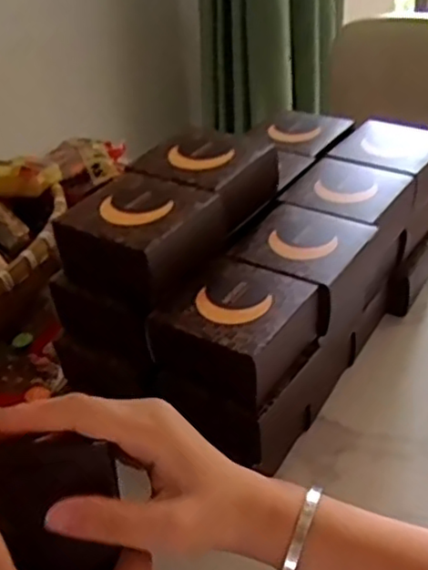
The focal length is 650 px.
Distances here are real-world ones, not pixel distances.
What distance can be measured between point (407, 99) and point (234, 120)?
57.2 centimetres

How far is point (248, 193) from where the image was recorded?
499 mm

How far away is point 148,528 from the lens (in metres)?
0.28

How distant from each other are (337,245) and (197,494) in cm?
23.9

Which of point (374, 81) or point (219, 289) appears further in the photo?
point (374, 81)

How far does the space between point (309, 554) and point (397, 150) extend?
0.39 meters

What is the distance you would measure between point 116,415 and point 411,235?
374mm

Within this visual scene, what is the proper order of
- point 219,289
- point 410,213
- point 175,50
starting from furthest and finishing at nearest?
point 175,50 → point 410,213 → point 219,289

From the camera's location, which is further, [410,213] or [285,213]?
[410,213]

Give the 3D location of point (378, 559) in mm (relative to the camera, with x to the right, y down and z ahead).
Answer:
(87, 146, 332)

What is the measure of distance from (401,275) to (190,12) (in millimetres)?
1398

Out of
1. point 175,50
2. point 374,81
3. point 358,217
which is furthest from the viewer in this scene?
point 175,50

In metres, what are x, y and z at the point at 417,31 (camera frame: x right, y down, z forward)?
(0.301, -0.372, 1.016)

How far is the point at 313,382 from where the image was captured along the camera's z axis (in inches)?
19.59

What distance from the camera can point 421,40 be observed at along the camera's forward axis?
1007mm

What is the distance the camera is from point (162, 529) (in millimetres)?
287

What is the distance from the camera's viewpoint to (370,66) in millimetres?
1057

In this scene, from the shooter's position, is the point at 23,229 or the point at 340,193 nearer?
the point at 340,193

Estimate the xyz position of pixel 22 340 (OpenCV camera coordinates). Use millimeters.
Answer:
(-176, 52, 590)

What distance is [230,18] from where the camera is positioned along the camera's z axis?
4.835ft

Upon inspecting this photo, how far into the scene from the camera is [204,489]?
0.31 m

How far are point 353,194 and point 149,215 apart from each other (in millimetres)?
183

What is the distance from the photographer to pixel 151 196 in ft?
1.52
